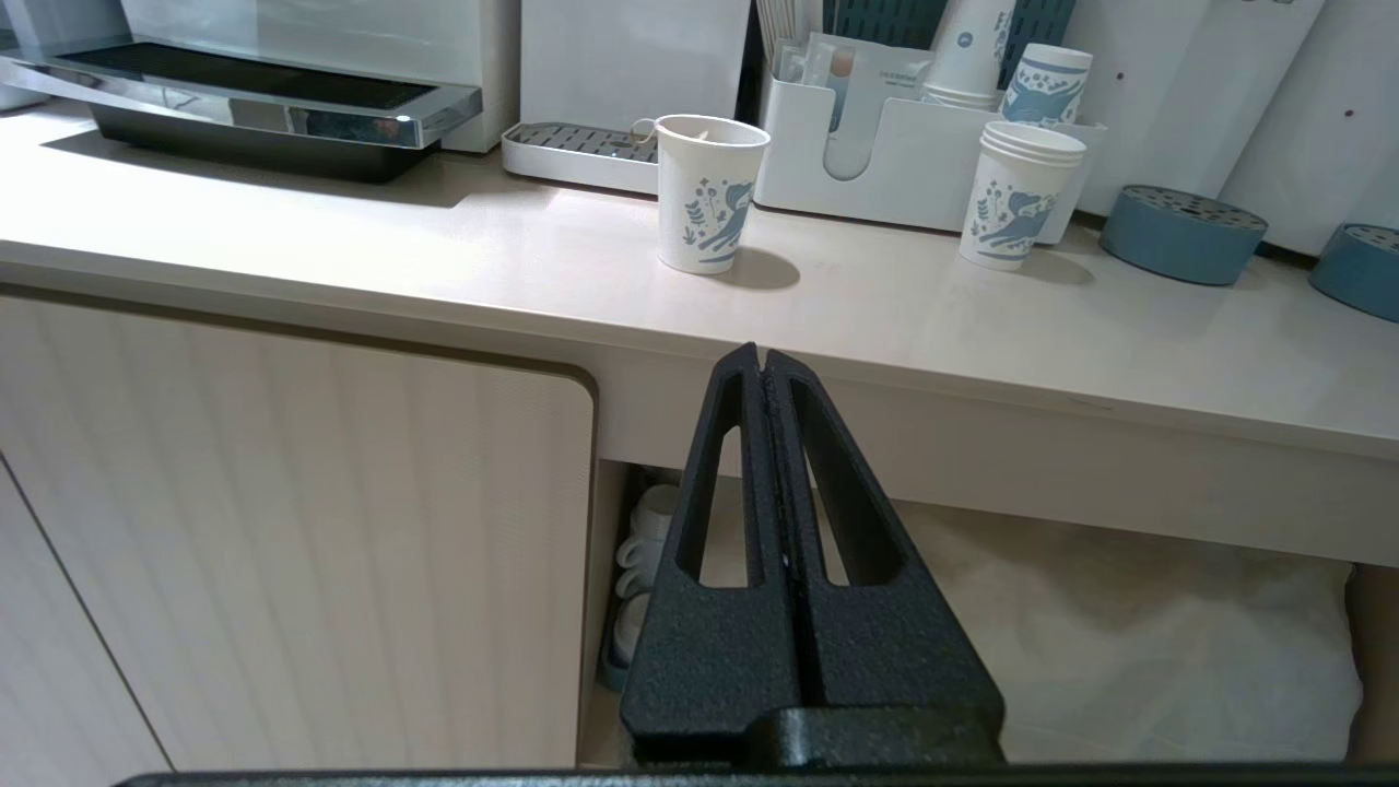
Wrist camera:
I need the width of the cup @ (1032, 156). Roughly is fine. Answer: 0.06 metres.
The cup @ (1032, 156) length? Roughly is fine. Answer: 0.11 metres.
